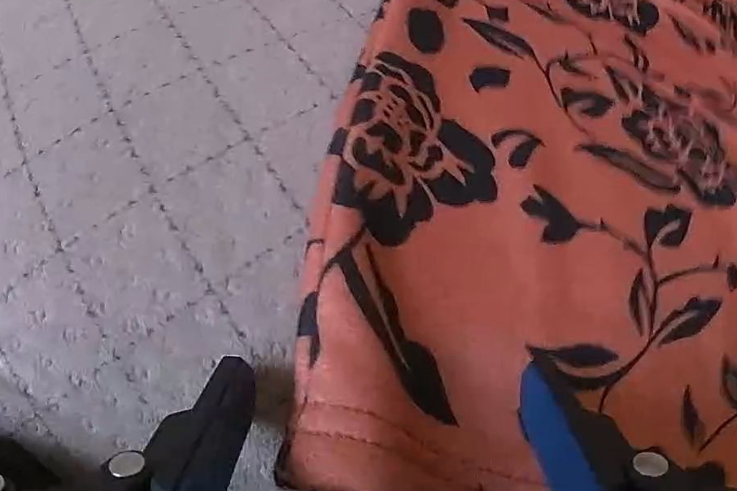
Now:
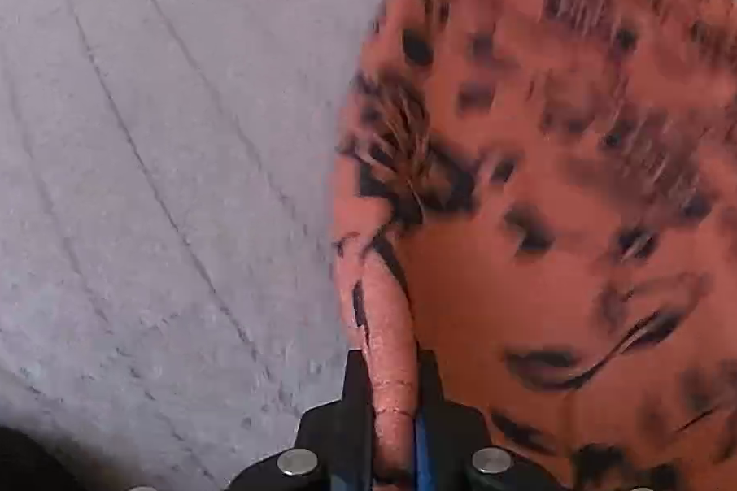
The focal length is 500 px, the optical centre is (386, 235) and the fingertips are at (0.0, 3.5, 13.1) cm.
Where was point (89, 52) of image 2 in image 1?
[88, 54]
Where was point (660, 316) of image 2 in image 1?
[695, 306]
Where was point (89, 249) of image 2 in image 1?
[86, 251]
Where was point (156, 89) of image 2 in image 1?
[157, 88]
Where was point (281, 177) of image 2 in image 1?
[284, 173]
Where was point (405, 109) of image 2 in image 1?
[412, 96]
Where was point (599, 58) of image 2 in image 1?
[618, 38]
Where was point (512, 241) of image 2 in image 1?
[533, 230]
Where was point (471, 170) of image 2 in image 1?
[486, 156]
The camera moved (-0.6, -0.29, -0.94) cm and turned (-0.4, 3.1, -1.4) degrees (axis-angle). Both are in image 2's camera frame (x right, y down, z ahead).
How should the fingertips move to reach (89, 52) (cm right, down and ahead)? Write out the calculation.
Match in image 1: (88, 54)
Lens distortion: large, but it has little effect on this depth
With the camera's turn undone = (88, 54) rotated by (0.4, -3.1, 1.4) degrees = (54, 36)
Disparity in x = 54 - 89 = -35 px
Pixels from centre = 54 - 386 = -332 px
Depth = (focal length · move right - pixels from centre · move ahead) / disparity = (500 · (-0.6) - (-332) · (-0.94)) / (-35) = (-300 - 312.08) / (-35) = -612.08 / (-35) = 17.5 cm
Right of the camera ≈ -12.6 cm
Down from the camera ≈ -7.8 cm
From the fingertips = (right, down, depth) - fingertips = (-12.6, -7.8, 17.5) - (0.0, 3.5, 13.1) = (-12.6, -11.3, 4.4) cm
Would closing now pinch that exact spot? no
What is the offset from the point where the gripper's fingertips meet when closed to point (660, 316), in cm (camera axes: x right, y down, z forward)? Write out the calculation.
Match in image 1: (695, 306)
Lens distortion: too large to triangulate
Estimated depth ≈ 17.7 cm
Right of the camera ≈ 11.0 cm
Down from the camera ≈ 3.3 cm
From the fingertips = (right, down, depth) - fingertips = (11.0, 3.3, 17.7) - (0.0, 3.5, 13.1) = (11.0, -0.2, 4.6) cm
Would closing now pinch that exact spot? no
